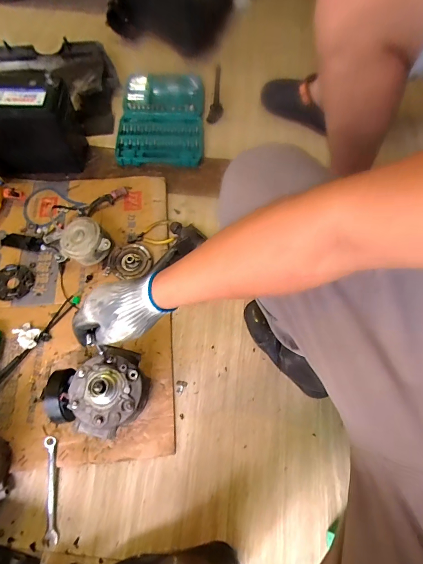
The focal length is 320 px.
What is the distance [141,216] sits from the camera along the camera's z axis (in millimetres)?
844

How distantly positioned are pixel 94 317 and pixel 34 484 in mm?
425

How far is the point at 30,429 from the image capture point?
625 millimetres

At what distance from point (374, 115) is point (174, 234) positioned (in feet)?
1.598

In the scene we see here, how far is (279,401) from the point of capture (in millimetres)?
665

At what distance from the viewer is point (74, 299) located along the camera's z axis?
73.0 centimetres

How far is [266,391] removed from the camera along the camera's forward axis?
26.51 inches

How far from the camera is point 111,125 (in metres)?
0.993

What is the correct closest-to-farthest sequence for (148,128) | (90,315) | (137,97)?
(90,315)
(148,128)
(137,97)

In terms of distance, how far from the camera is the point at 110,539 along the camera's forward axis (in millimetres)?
561

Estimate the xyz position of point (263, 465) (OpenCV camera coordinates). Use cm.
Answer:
(10.1, 35.6, 61.8)

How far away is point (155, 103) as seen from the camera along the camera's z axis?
107.4 centimetres

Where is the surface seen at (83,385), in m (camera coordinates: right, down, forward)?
(-0.207, 0.167, 0.512)

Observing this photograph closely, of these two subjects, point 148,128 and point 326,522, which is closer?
point 326,522

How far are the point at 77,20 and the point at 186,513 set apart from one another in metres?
1.527

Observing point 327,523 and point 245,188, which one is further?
point 327,523

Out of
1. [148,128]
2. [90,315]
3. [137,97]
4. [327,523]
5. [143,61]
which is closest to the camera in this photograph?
[90,315]

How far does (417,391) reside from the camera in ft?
0.920

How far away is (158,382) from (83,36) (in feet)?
4.185

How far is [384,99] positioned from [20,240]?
0.821 metres

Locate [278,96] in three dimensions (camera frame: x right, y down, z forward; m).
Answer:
(0.198, -0.548, 0.935)

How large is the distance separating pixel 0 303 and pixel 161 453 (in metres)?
0.492
